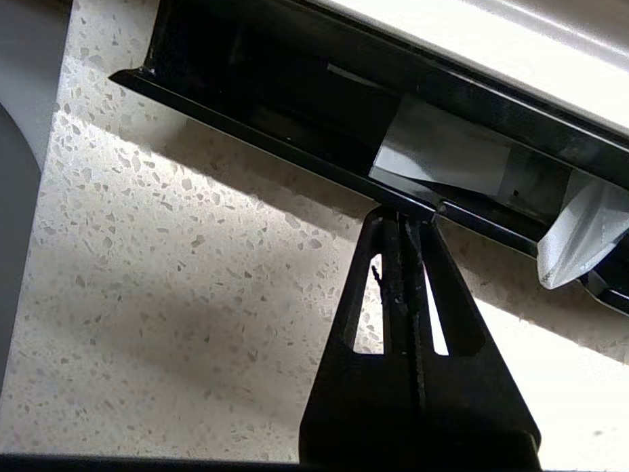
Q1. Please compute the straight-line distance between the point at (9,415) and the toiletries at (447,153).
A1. Approximately 244 millimetres

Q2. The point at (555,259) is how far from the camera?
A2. Approximately 113 millimetres

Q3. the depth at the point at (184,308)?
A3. Approximately 195 millimetres

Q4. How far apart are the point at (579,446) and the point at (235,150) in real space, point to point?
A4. Approximately 181 millimetres

